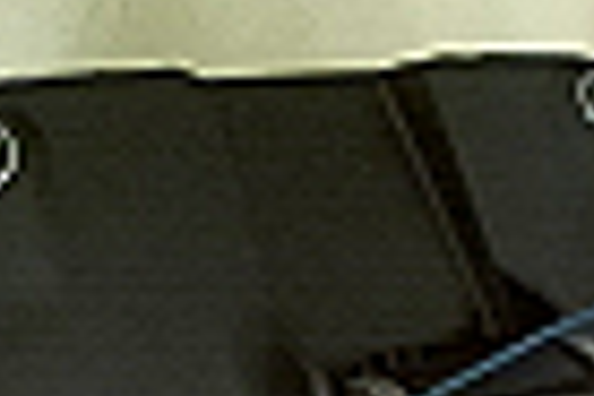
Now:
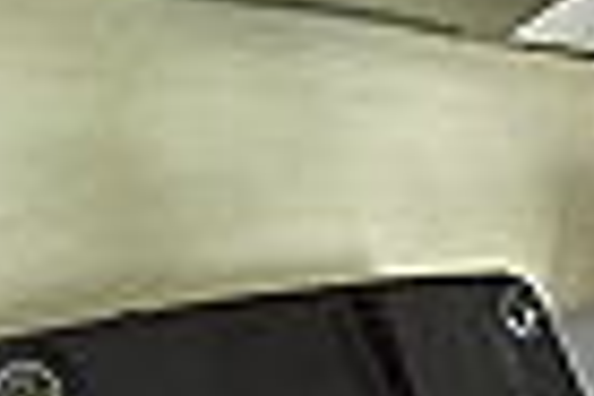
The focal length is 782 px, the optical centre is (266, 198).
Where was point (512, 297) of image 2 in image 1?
[591, 81]
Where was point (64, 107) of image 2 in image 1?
out of view
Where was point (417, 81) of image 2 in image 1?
out of view
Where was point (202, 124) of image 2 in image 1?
out of view
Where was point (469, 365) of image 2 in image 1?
[534, 155]
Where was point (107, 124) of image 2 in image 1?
out of view
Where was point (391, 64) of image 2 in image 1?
out of view
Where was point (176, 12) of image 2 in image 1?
out of view
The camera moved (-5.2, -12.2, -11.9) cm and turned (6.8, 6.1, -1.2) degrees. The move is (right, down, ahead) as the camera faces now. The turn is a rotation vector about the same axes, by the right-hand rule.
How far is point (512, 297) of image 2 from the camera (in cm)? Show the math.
In image 1: (591, 81)
Lens distortion: small
Without the rotation = (591, 81) rotated by (-6.8, -6.1, 1.2) degrees = (496, 183)
Shift in y = 183 − 297 = -114 px
Pixels from centre = 183 − 198 = -15 px
Depth = (focal length × move down − pixels from centre × move ahead) ÷ shift = (782 × (-12.2) − (-15) × (-11.9)) ÷ (-114) = (-9540.4 − 178.5) ÷ (-114) = -9718.9 ÷ (-114) = 85.3 cm
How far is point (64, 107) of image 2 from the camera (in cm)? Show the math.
In image 1: out of view, so can't triangulate
Estimated depth ≈ 99.6 cm
